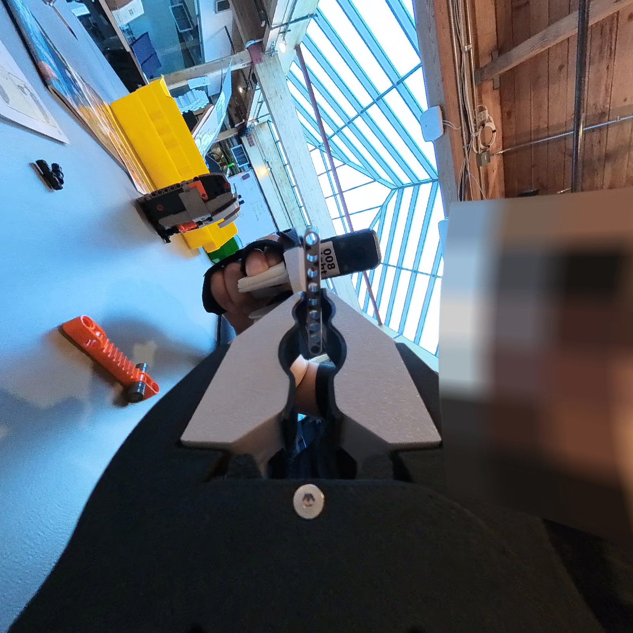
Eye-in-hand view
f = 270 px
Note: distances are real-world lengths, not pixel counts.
Operator: Work out how far the spot at (304, 336) is from the spot at (173, 226).
Robot: 322 mm.
Operator: Order the spot at (11, 468) and the spot at (388, 73) by distance to the camera: which is closest?
Robot: The spot at (11, 468).
Operator: which of the spot at (173, 226) and the spot at (304, 336) does the camera see from farther away
Robot: The spot at (173, 226).
Operator: What distance separates the spot at (179, 205) from the spot at (116, 11)?
Robot: 3122 mm.
Operator: is the camera less than 200 mm away from the spot at (179, 205)
Answer yes or no.
Robot: No.
Operator: Which is the more distant of the spot at (116, 11) and the spot at (215, 383)?
Robot: The spot at (116, 11).
